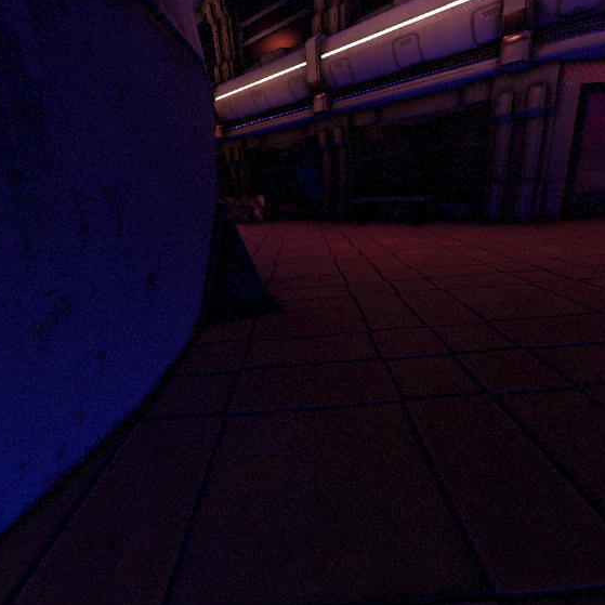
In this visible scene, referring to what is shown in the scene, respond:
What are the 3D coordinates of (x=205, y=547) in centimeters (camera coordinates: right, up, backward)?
(-30, -77, -108)

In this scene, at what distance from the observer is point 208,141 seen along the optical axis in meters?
2.09

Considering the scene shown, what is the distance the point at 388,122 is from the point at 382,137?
436 mm

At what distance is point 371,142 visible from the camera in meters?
10.0

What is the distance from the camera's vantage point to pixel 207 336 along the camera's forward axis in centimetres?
272

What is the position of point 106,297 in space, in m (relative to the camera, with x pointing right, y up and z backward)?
(-0.71, 0.02, -1.29)

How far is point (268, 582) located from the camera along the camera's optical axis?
0.96 m

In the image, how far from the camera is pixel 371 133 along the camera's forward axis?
32.6ft

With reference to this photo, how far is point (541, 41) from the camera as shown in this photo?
623 centimetres

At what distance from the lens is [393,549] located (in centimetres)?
102

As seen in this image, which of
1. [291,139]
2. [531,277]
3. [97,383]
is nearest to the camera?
[97,383]

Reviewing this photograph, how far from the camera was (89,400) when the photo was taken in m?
1.35

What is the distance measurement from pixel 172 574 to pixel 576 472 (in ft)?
4.59

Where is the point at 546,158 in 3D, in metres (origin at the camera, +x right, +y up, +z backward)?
(5.02, 2.95, -7.00)

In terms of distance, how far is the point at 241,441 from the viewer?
1.53m

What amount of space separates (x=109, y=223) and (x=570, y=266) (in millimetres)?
4489

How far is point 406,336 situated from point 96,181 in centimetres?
200

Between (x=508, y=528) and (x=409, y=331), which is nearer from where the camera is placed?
(x=508, y=528)

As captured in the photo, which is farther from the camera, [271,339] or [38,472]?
[271,339]

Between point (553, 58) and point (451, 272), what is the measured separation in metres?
5.52

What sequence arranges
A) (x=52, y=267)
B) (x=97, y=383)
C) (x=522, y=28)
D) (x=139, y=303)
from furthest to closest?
(x=522, y=28) → (x=139, y=303) → (x=97, y=383) → (x=52, y=267)

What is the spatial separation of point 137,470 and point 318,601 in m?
0.88

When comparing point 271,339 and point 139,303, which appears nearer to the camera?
point 139,303
